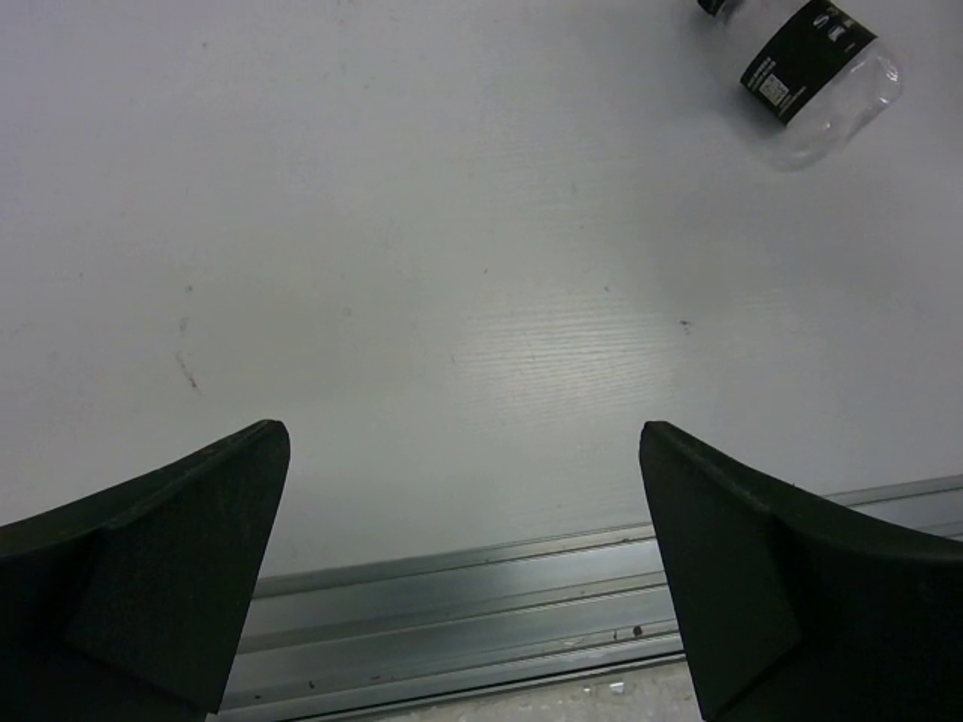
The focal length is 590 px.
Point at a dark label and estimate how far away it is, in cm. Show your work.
Pixel: (820, 38)
Opposite edges: (779, 30), (830, 81)
Apparent size = √((830 − 779)² + (81 − 30)²) = 72 px
Real size ≈ 4.2 cm
Distance = focal length × real size / apparent size = 590 × 4.2 / 72 = 34.4 cm
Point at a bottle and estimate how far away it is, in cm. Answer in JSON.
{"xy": [820, 75], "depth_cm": 33.5}
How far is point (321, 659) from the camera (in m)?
0.325
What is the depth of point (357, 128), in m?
0.358
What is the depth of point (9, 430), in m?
0.321
